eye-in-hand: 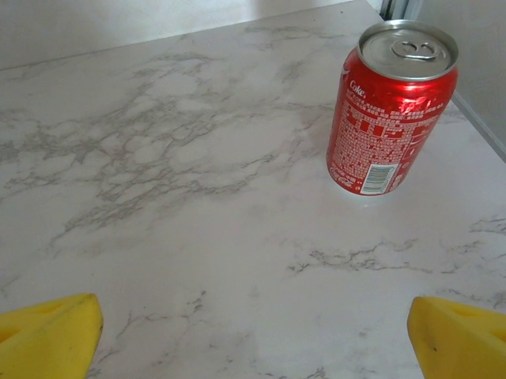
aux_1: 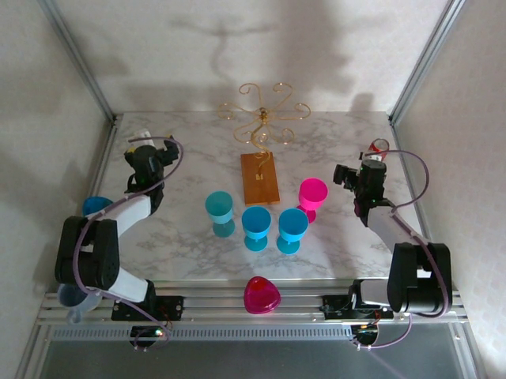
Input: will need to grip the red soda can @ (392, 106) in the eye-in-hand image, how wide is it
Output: The estimated width of the red soda can @ (392, 106) in the eye-in-hand image is 6.5 cm.
